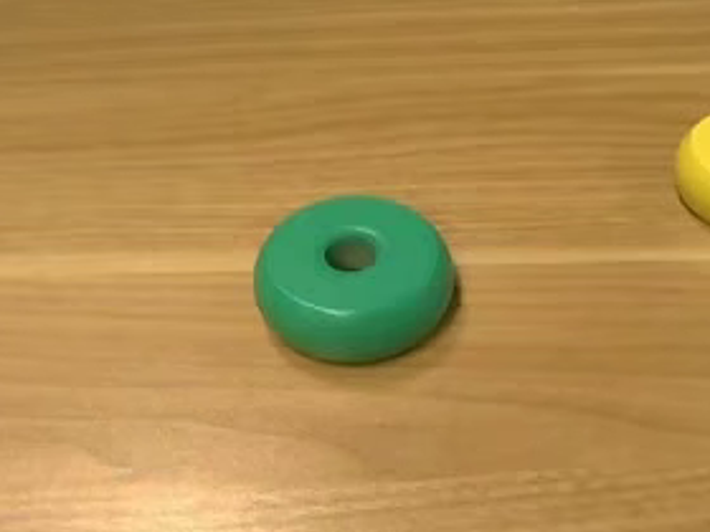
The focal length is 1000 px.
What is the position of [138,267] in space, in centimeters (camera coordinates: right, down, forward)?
(-6.8, 0.0, 31.6)

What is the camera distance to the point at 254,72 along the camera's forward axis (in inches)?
15.63

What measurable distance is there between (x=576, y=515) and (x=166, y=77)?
0.245 meters

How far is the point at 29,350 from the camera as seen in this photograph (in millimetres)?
292

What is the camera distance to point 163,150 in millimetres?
362

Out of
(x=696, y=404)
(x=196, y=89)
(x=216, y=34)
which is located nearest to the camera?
(x=696, y=404)

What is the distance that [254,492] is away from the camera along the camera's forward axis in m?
0.252

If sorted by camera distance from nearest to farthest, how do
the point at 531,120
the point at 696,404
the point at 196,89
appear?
1. the point at 696,404
2. the point at 531,120
3. the point at 196,89

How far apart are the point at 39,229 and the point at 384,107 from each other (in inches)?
5.18

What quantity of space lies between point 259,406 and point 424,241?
0.067 metres

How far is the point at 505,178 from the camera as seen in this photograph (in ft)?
1.113

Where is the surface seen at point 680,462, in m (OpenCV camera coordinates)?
(0.084, 0.050, 0.250)

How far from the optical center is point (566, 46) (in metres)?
0.401

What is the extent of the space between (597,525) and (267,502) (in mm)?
81

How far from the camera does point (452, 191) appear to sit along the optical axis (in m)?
0.336

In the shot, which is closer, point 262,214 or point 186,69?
point 262,214

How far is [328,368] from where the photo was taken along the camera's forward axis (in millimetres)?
281

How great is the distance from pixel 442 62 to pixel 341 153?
71mm

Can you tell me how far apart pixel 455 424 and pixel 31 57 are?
255mm

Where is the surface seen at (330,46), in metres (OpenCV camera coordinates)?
(-0.009, -0.090, 0.409)

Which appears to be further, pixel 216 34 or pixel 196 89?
pixel 216 34

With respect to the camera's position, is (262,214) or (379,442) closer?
(379,442)

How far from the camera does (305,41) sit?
41.4cm
